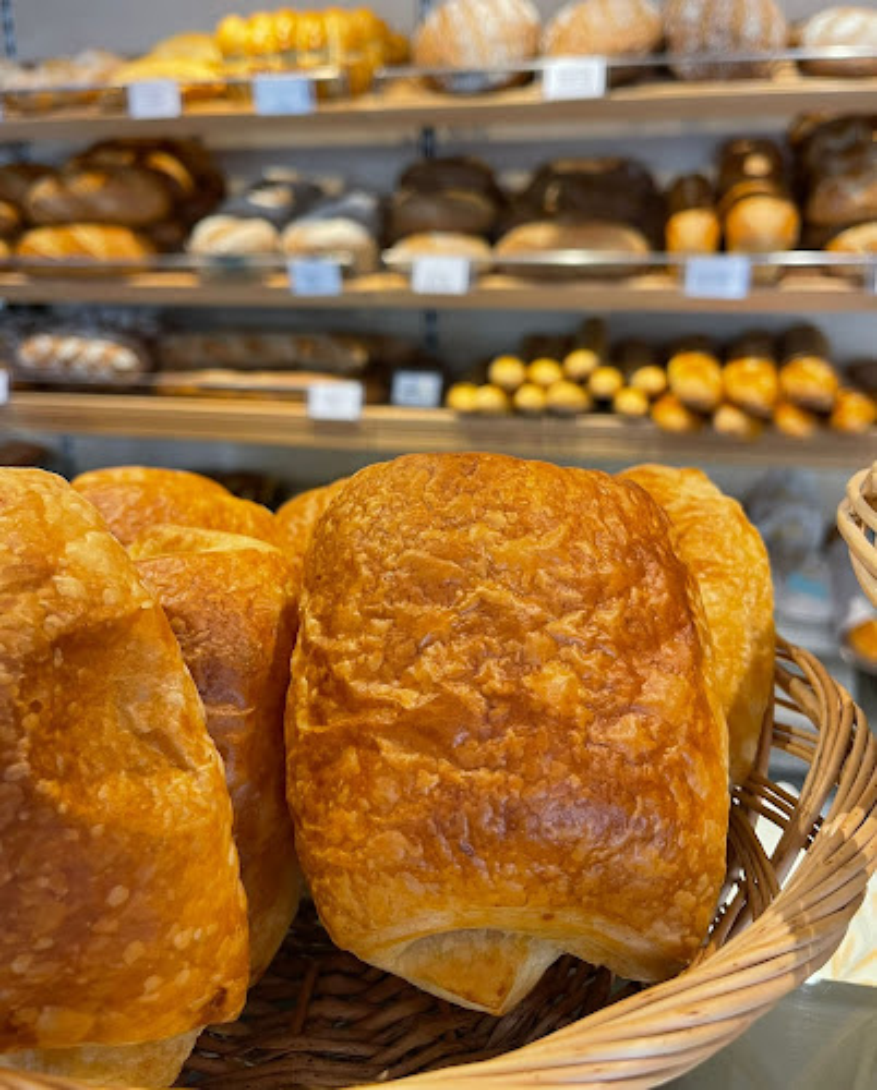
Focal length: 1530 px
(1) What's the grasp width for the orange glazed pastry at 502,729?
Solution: 9.8 centimetres
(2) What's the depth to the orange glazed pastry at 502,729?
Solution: 34.4 centimetres
